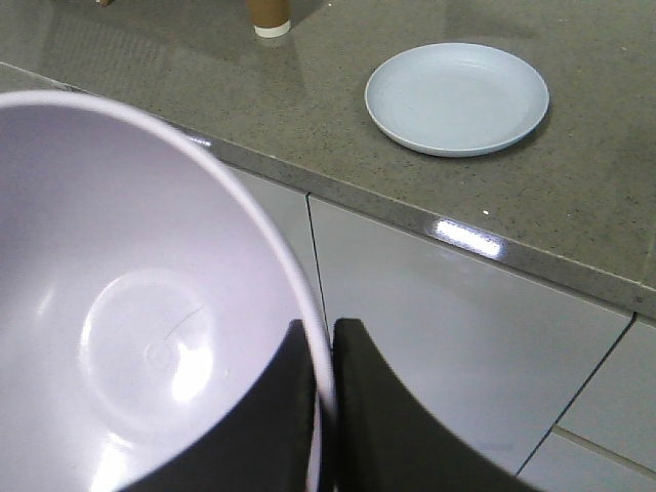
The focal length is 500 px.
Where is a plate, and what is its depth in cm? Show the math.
Pixel: (449, 99)
Opposite edges: (365, 99), (548, 99)
Span in pixels = 548 − 365 = 183 px
Actual span ≈ 22.1 cm
Distance = focal length × actual span / span in pixels = 500 × 22.1 / 183 = 60.4 cm
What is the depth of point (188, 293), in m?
0.16
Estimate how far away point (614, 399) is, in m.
0.63
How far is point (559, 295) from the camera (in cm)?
54.5
